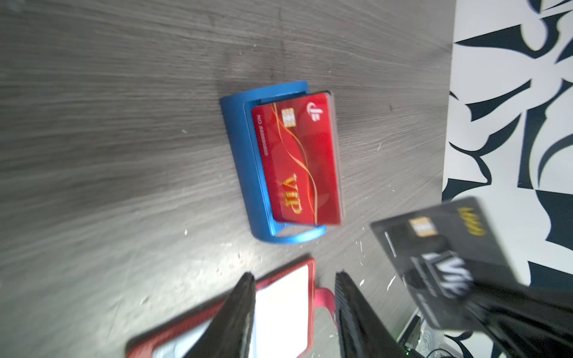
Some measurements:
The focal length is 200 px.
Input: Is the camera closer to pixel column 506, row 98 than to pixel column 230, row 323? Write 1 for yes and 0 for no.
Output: 0
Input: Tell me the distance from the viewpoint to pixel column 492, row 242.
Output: Relative to the camera, pixel column 492, row 242 sits at a depth of 9.3 cm.
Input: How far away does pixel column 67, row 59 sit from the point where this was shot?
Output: Seen from the camera, pixel column 67, row 59 lies at a depth of 9.4 cm.
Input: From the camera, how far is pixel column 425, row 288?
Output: The distance from the camera to pixel column 425, row 288 is 11.5 cm.
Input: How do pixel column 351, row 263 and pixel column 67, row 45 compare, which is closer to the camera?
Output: Of pixel column 351, row 263 and pixel column 67, row 45, the camera is closer to pixel column 67, row 45.
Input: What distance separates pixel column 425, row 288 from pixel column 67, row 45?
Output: The distance from pixel column 425, row 288 to pixel column 67, row 45 is 21.8 cm.
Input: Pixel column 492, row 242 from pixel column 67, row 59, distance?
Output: The real-world distance between pixel column 492, row 242 and pixel column 67, row 59 is approximately 21.4 cm.
